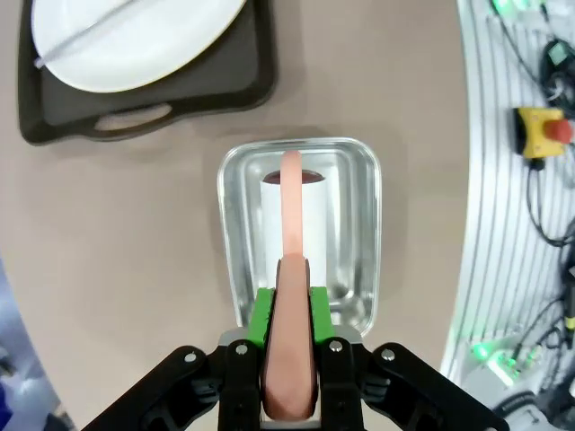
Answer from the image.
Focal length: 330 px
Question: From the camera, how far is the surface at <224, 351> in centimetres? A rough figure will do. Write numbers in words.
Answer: Eleven centimetres.

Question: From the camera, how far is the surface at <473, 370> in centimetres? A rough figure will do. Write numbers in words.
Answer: Fifty-four centimetres.

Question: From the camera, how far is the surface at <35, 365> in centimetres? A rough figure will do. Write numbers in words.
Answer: One hundred thirty-four centimetres.

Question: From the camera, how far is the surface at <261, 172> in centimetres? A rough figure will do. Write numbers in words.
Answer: Thirty centimetres.

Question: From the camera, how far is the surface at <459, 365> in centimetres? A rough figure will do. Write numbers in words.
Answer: Fifty-four centimetres.

